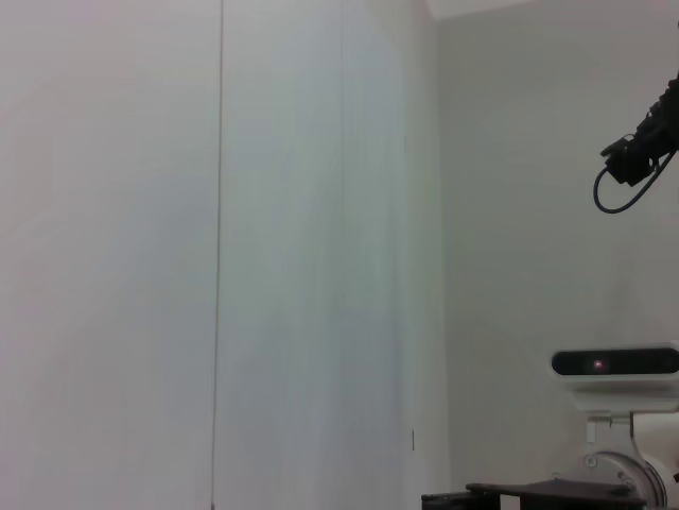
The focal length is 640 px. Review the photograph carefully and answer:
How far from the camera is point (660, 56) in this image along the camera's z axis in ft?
4.829

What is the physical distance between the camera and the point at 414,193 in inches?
54.52

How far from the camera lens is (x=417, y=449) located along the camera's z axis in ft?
4.239

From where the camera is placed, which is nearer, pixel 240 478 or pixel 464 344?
pixel 240 478

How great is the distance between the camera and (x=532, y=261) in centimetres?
151.5

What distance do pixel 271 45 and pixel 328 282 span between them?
1.084 ft

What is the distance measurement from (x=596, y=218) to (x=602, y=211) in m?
0.019

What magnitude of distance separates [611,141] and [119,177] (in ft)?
4.119

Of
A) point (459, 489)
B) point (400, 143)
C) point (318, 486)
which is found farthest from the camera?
point (459, 489)

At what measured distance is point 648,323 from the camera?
1.418m

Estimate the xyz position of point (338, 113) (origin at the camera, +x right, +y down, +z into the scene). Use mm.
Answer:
(10, -226, 1011)

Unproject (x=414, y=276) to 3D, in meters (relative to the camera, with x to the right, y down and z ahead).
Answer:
(0.171, 0.039, 1.345)

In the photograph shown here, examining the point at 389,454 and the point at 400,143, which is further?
the point at 400,143

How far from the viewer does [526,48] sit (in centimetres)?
158.1

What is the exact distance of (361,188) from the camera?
3.539 ft

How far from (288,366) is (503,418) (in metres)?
0.860

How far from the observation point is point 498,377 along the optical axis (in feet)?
4.964

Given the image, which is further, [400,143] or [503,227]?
[503,227]

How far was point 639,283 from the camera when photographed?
1433 millimetres

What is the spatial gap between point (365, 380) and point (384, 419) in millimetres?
114

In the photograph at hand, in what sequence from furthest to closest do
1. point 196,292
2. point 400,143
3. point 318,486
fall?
point 400,143
point 318,486
point 196,292

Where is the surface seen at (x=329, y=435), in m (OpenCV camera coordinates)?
(-0.004, 0.248, 0.909)

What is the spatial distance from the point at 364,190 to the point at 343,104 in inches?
5.92
